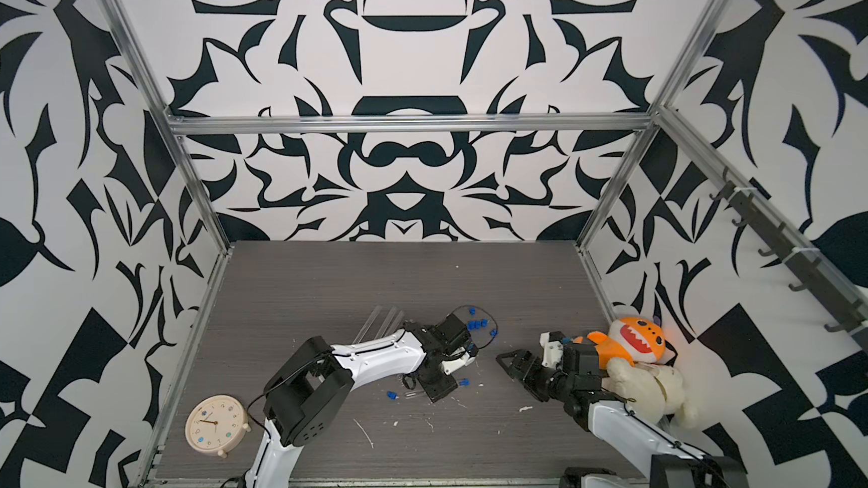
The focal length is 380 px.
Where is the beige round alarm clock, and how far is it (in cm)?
(217, 424), 83.9 cm
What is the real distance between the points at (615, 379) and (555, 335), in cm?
15.3
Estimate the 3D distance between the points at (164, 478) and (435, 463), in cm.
57.6
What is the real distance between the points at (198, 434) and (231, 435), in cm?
7.3
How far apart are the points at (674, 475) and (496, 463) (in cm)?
43.1
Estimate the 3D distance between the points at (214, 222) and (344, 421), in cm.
74.0
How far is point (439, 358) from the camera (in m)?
0.66
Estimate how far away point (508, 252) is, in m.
1.26
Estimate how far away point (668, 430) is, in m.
0.91
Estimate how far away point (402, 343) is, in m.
0.63
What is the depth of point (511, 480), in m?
0.81
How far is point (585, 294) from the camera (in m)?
1.17
